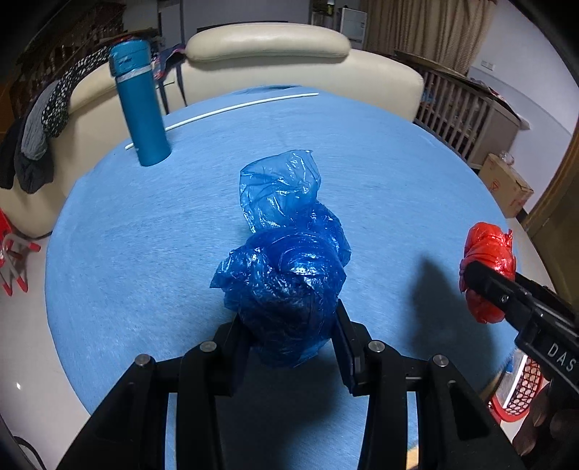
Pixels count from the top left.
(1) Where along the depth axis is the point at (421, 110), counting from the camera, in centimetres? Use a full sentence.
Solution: Measured from the camera, the point at (421, 110) is 164.3 cm away.
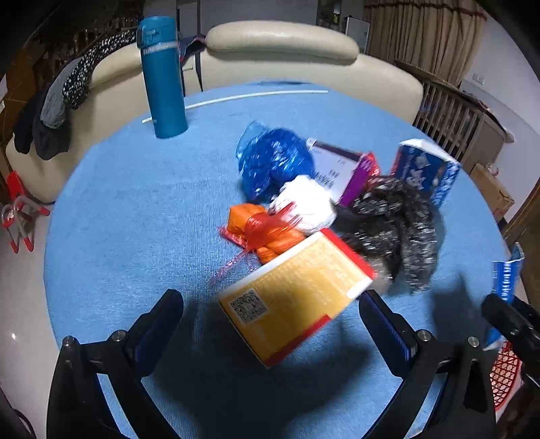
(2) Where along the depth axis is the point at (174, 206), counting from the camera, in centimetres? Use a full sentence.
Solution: Measured from the camera, the point at (174, 206) is 20.1 cm away.
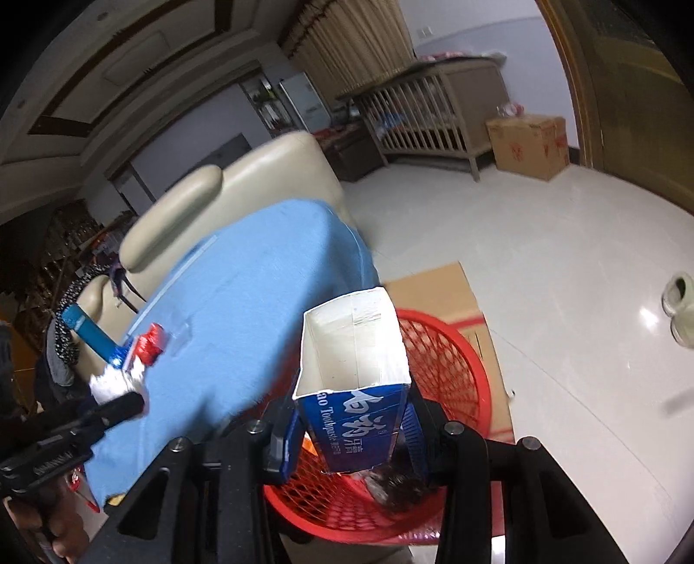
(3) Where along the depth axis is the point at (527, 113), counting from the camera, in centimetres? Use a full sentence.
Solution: Measured from the camera, the point at (527, 113) is 121.9 cm away.
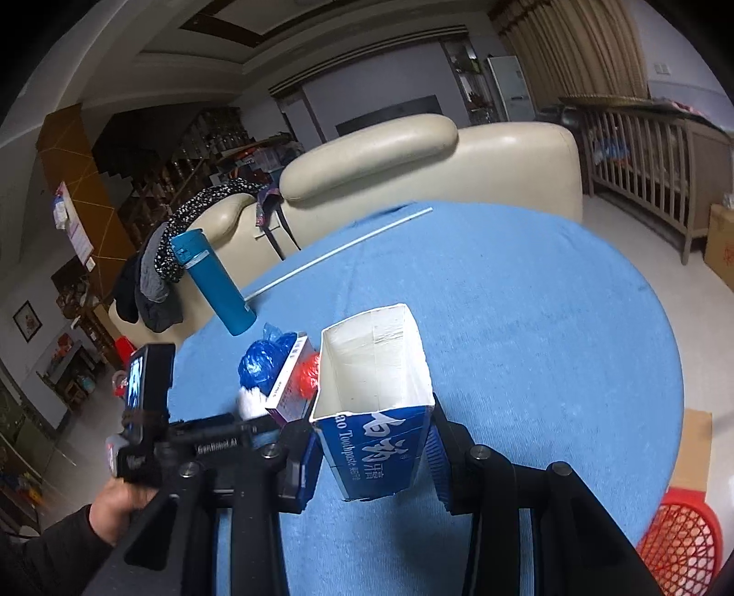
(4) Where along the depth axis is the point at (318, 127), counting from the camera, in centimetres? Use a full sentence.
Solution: Measured from the camera, the point at (318, 127) is 371.3 cm away.
